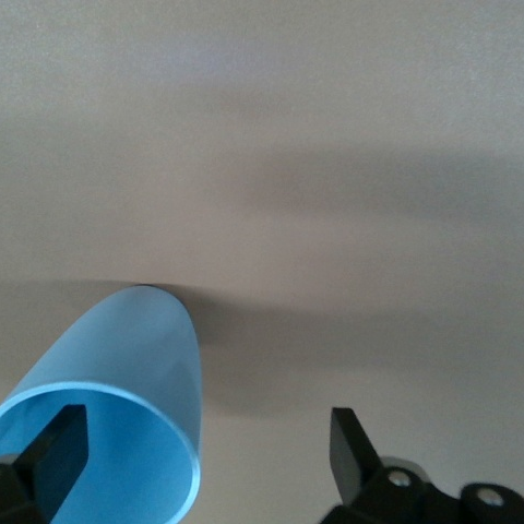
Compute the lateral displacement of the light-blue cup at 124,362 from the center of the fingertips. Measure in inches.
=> left by 1.2
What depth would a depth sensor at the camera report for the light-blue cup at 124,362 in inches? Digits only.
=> 6.0
